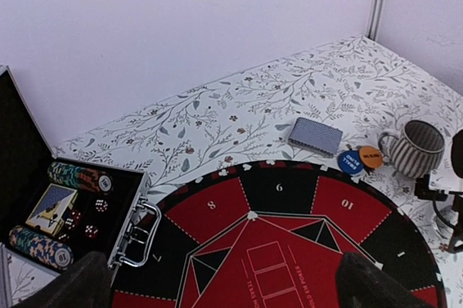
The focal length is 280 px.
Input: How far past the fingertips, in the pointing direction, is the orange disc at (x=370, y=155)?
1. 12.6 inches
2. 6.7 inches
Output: 1
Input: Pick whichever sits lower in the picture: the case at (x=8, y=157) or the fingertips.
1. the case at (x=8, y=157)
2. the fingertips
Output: 2
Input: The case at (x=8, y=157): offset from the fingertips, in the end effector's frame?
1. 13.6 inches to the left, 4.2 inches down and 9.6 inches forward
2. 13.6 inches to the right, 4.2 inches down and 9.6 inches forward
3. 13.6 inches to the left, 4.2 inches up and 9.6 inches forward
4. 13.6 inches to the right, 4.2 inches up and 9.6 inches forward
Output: 1
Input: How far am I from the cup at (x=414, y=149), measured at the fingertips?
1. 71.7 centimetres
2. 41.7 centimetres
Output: 2
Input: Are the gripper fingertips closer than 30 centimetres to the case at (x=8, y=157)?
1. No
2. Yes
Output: 1
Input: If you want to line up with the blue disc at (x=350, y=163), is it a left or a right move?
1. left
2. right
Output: 2
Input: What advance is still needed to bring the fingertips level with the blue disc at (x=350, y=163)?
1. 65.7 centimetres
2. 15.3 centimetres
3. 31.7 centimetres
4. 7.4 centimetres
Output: 3
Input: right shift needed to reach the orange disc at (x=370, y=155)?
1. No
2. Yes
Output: 2
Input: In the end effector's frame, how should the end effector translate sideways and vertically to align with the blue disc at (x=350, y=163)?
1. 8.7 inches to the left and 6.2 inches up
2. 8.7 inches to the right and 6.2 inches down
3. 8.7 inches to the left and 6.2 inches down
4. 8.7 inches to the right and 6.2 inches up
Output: 2
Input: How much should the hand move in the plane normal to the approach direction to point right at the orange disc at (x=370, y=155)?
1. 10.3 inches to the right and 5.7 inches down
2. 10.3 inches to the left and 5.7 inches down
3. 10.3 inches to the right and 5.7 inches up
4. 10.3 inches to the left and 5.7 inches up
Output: 1
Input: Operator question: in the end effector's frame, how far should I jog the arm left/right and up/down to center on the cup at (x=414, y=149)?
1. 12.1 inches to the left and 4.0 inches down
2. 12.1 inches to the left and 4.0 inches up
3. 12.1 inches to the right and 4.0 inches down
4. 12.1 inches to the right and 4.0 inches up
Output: 3
